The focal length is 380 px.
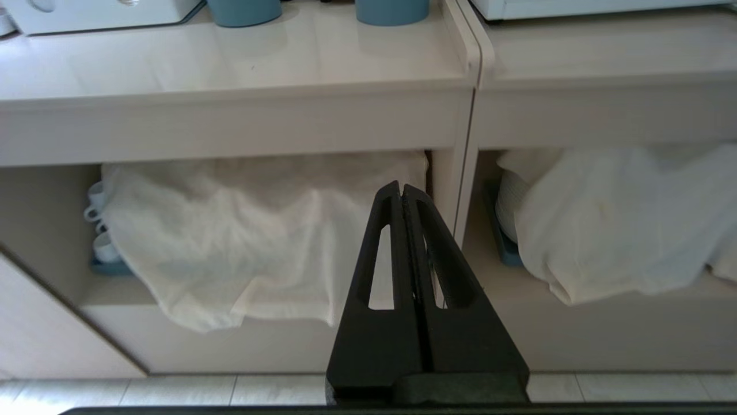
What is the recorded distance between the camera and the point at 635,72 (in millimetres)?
432

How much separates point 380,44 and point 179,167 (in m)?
0.531

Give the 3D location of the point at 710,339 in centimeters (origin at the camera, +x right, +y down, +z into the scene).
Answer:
(79.3, 30.1, 86.4)

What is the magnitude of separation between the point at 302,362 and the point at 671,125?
3.042 feet

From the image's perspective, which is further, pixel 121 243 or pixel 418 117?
pixel 121 243

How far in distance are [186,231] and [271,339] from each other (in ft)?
1.094

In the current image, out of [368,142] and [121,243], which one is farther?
[121,243]

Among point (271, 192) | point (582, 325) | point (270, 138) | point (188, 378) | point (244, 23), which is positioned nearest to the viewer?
point (270, 138)

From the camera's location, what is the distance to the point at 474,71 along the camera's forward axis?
1.413 feet

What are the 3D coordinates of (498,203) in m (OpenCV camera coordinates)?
(0.301, -0.016, 0.869)

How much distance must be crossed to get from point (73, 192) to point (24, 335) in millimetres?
388

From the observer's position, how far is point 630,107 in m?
0.458

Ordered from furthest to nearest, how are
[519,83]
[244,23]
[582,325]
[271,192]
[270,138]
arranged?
1. [582,325]
2. [271,192]
3. [244,23]
4. [270,138]
5. [519,83]

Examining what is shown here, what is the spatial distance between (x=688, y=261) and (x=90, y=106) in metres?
1.051

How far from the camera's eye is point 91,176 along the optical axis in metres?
0.875

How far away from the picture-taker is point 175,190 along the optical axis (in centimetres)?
79.5

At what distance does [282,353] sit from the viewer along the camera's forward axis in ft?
3.167

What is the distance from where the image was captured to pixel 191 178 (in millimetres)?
795

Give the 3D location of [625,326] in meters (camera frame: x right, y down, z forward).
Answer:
(0.577, 0.263, 0.838)

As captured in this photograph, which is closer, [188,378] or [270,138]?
[270,138]

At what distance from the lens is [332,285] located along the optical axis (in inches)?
30.33

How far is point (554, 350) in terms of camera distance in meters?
0.926

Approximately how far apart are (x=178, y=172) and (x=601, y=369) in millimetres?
1170
